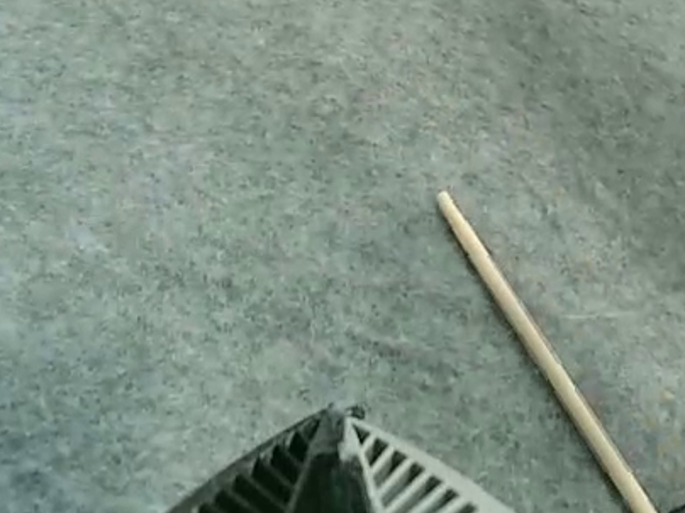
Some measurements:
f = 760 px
<question>the surface at (595, 27) further than 200 mm from cam</question>
<answer>Yep</answer>
<question>How far away from the viewer does the surface at (643, 97) sit in mm?</question>
<answer>About 330 mm</answer>
<question>camera to the surface at (128, 134) distance pls
Report lengths in mm.</question>
<answer>About 236 mm</answer>
<question>Roughly how much farther back than the surface at (253, 249) is the surface at (380, 43) in mm?</question>
<answer>About 75 mm</answer>
<question>Say whether the surface at (612, 308) sits closer to the lens than the surface at (129, 275) does.</question>
<answer>Nope</answer>
<question>If I drew a straight line from the surface at (643, 97) to the surface at (128, 134), how long would it be in mm?</question>
<answer>About 217 mm</answer>
